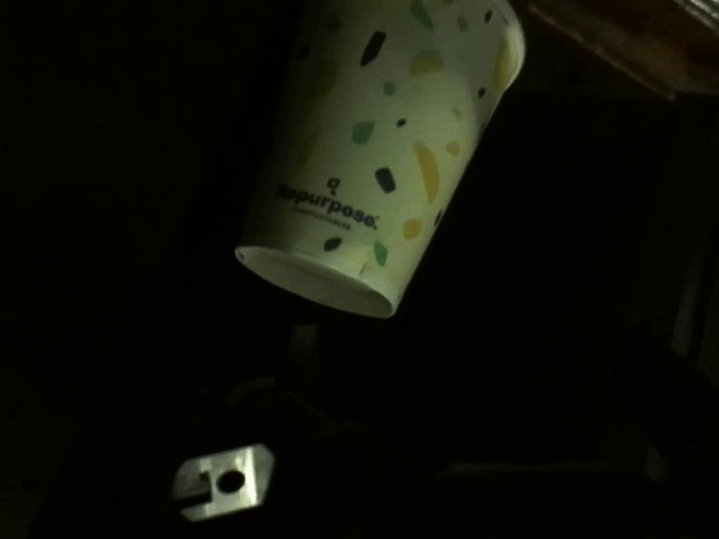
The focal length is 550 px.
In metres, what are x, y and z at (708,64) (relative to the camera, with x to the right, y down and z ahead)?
(0.121, -0.071, 0.189)

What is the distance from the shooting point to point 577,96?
0.711ft

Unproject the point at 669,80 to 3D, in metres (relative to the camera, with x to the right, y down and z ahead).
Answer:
(0.113, -0.069, 0.200)

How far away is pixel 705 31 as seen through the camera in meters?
0.179

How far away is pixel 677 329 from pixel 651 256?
0.027 m

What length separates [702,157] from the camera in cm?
19.6

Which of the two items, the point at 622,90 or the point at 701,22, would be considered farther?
the point at 622,90

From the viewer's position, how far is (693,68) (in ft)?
0.632

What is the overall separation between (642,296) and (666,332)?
15 mm

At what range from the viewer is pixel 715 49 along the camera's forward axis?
184mm

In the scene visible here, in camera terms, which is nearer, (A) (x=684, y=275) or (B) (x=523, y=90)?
(A) (x=684, y=275)

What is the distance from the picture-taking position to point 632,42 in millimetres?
191

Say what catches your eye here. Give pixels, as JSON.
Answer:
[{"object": "speckled paper cup", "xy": [386, 143]}]

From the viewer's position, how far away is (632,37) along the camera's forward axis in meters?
0.189

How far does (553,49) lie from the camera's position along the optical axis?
7.93 inches

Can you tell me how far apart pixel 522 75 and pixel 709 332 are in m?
0.116
